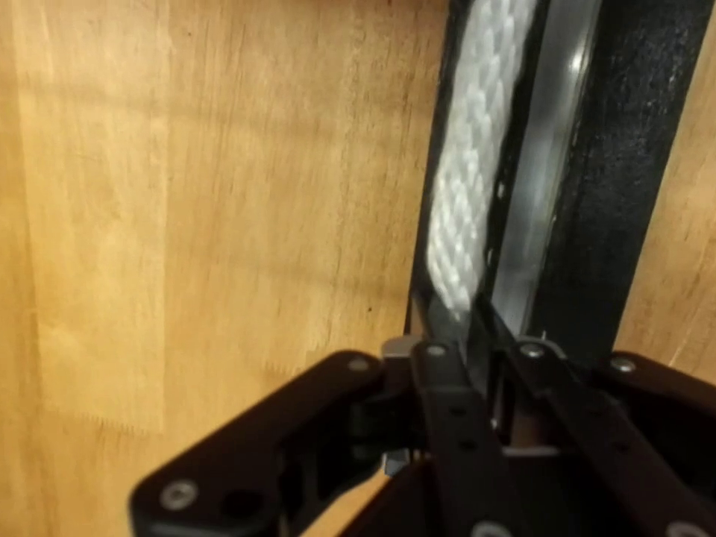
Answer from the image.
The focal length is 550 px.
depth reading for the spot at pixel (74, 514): 13.6 in
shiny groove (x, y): (544, 156)
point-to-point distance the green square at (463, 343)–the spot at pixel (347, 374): no green square in view
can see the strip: yes
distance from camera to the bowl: not in this picture
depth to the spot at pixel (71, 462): 13.0 in
